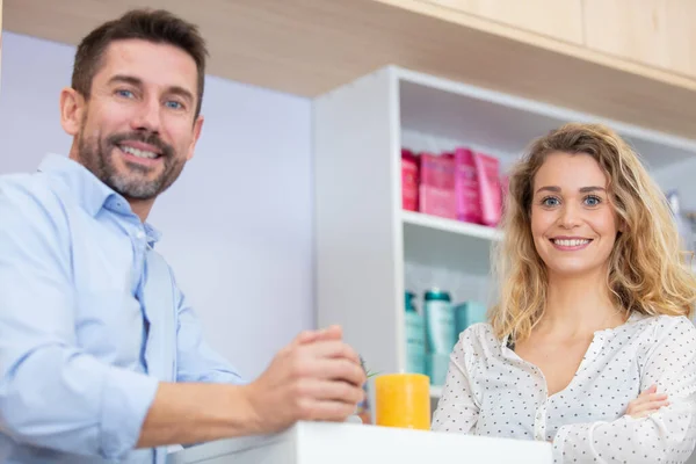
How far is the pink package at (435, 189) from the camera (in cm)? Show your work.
Opposite edges: (435, 153), (437, 216)
True span ≈ 15.0 cm
Apparent span = √((437 − 435)² + (216 − 153)²) = 63 px
Focal length ≈ 1100 px
Distance = focal length × true span / apparent span = 1100 × 15.0 / 63 = 261.9 cm
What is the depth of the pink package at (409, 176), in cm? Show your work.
Opposite edges: (409, 150), (409, 211)
True span ≈ 14.4 cm
Apparent span = 211 − 150 = 61 px
Distance = focal length × true span / apparent span = 1100 × 14.4 / 61 = 259.7 cm
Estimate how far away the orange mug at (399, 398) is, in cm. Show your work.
Opposite edges: (402, 373), (402, 428)
True span ≈ 7.1 cm
Apparent span = 428 − 373 = 55 px
Distance = focal length × true span / apparent span = 1100 × 7.1 / 55 = 142.0 cm
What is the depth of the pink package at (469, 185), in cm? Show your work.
Opposite edges: (463, 147), (469, 222)
True span ≈ 18.5 cm
Apparent span = √((469 − 463)² + (222 − 147)²) = 75 px
Distance = focal length × true span / apparent span = 1100 × 18.5 / 75 = 271.3 cm
